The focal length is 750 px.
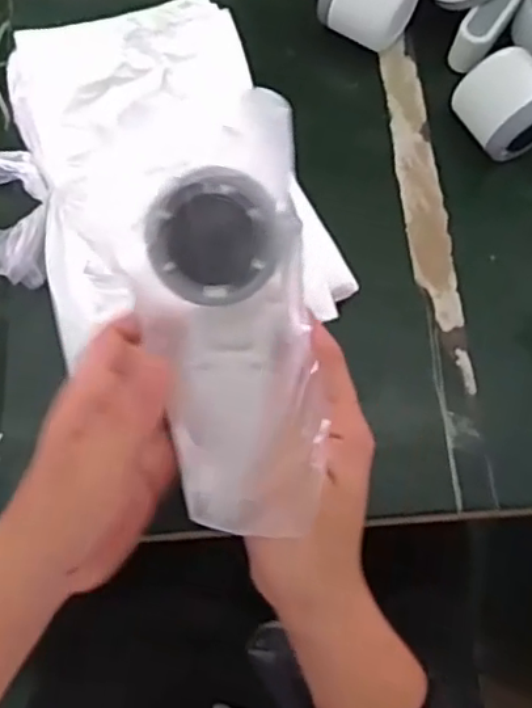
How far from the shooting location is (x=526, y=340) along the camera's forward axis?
50.2 centimetres

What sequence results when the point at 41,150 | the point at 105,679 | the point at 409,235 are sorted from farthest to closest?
the point at 105,679 > the point at 409,235 > the point at 41,150

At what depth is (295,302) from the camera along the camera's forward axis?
1.064 ft

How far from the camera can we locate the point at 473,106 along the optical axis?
497 mm

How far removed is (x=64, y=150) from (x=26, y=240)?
6.1 centimetres

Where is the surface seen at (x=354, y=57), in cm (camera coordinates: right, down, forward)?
(6.5, -21.8, 54.0)

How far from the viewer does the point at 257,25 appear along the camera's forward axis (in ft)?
1.75

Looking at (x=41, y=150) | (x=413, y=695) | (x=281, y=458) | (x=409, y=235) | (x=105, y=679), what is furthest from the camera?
(x=105, y=679)

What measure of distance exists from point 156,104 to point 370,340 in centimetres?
20.2

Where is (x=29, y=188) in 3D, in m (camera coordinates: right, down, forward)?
(-0.144, -0.101, 0.445)

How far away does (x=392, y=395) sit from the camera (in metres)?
0.48

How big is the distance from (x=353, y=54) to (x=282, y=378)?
320 mm

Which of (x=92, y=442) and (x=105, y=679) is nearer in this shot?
(x=92, y=442)

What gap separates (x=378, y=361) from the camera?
18.98 inches

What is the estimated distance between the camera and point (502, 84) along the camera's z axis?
1.582 ft

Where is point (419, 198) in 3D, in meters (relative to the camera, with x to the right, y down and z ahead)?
(0.104, -0.107, 0.512)

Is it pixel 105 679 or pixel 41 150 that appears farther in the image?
pixel 105 679

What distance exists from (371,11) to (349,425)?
0.31m

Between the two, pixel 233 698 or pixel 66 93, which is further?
pixel 233 698

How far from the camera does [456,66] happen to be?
0.53 metres

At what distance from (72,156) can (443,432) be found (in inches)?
11.11

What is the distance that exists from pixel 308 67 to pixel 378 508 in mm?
309

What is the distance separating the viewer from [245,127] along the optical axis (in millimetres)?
468
